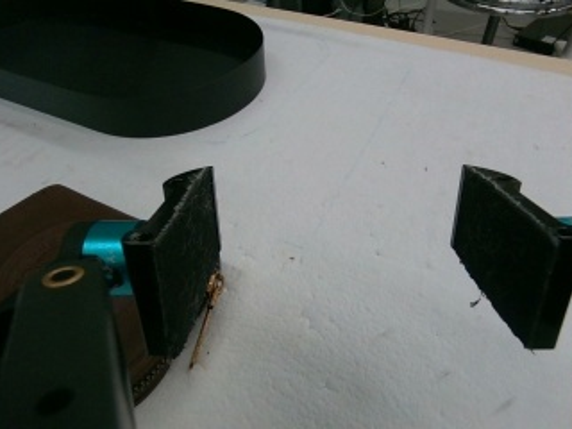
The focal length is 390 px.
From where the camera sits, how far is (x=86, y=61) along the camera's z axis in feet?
1.127

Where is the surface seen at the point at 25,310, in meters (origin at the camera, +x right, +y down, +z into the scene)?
(-0.041, 0.015, 0.064)

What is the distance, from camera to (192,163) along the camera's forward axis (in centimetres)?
24.3

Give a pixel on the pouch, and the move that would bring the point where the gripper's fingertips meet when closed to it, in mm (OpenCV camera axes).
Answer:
(8,242), offset (-131, 5, 56)

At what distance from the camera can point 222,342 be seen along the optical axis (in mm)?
163

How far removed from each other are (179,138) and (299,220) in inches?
4.31

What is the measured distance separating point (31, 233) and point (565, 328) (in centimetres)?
23.2

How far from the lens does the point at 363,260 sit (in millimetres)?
187

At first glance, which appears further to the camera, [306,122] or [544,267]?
[306,122]

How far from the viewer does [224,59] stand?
0.336m

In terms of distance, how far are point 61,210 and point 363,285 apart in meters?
0.142

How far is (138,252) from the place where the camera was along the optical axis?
2.98 inches

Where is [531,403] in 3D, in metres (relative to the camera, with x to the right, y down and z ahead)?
(0.091, 0.070, 0.139)

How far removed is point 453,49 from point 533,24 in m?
1.905

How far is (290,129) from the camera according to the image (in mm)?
263

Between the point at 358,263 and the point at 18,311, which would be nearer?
the point at 18,311

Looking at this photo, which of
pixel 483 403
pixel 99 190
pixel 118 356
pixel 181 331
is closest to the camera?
pixel 118 356

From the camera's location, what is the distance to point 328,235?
0.652 ft
